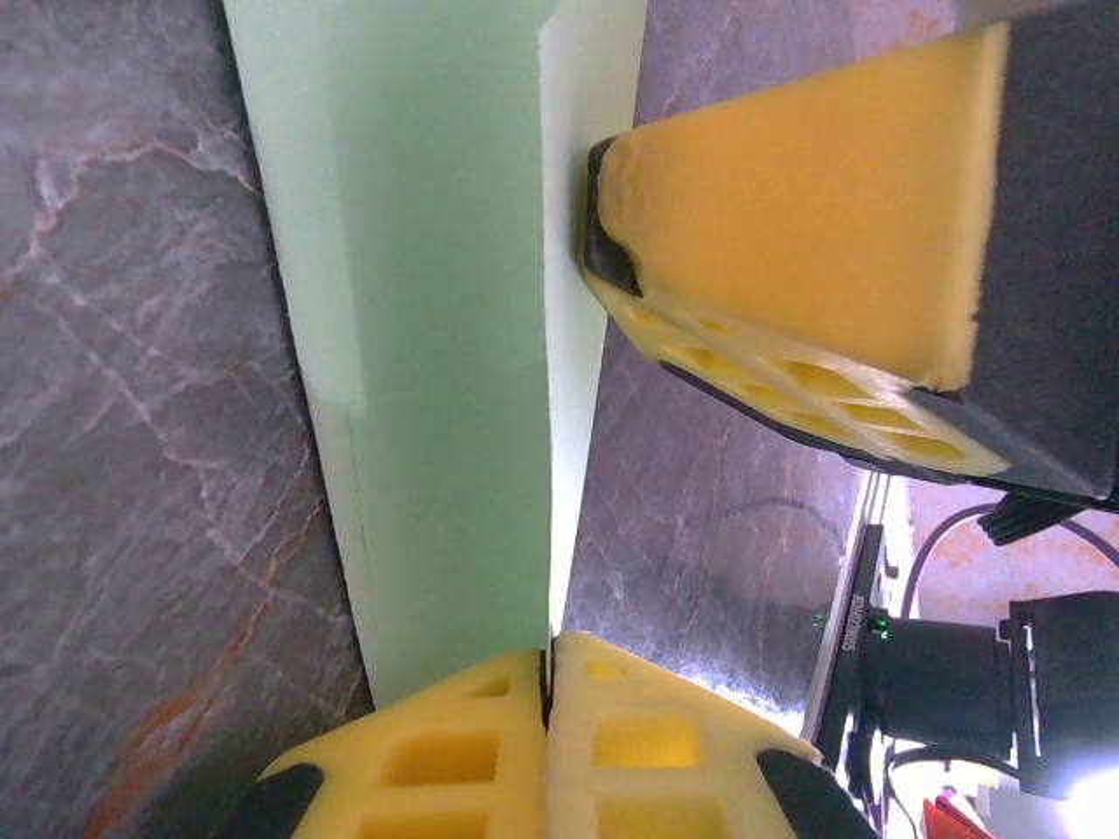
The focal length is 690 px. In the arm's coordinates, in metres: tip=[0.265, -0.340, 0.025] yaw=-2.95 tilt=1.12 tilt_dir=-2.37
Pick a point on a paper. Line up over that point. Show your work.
Paper: at (422, 193)
Where the gripper would land: (469, 660)
Error right in the picture ≈ -0.030 m
Error up in the picture ≈ 0.058 m
Picture right, in the arm's axes = (cos(yaw), sin(yaw)) = (cos(-2.95), sin(-2.95)) = (-0.982, -0.190)
Picture up, in the arm's axes = (-sin(yaw), cos(yaw)) = (0.190, -0.982)
Move = error right × picture right + error up × picture up = -0.030 × (-0.982, -0.190) + 0.058 × (0.190, -0.982) = (0.040, -0.051) m
Goal = tip + move = (0.265, -0.340) + (0.040, -0.051) = (0.305, -0.391) m
Distance to move = √(0.040² + (-0.051)²) = 0.065 m
Lined up to begin with (within 0.02 m)? 0.065 ≥ 0.02, so no
